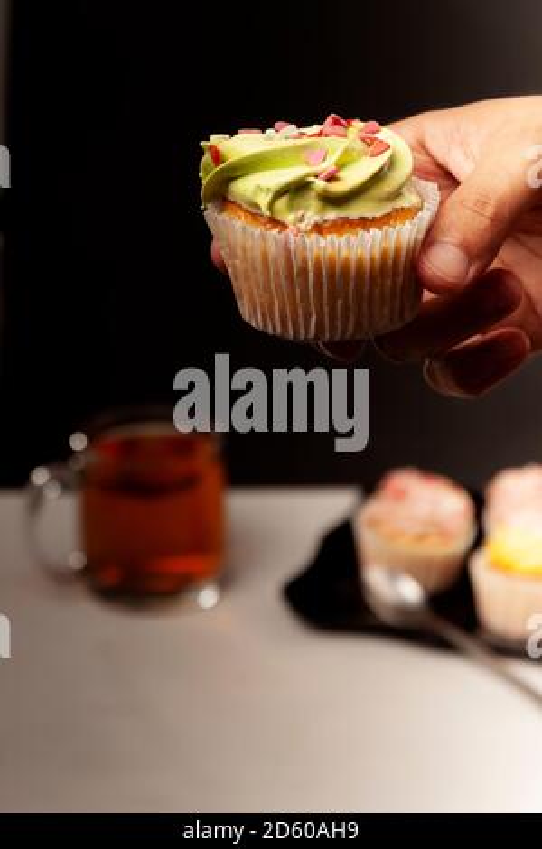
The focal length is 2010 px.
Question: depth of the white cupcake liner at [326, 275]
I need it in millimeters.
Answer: 646 mm.

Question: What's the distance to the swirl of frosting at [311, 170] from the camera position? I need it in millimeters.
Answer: 615 mm.

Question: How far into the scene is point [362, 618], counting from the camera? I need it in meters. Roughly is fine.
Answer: 0.94 m.

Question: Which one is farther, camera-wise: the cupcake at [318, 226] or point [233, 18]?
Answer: Point [233, 18].

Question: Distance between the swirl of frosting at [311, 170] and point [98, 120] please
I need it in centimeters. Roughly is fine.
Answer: 54 cm.

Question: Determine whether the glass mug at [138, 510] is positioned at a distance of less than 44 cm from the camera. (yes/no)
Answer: No.

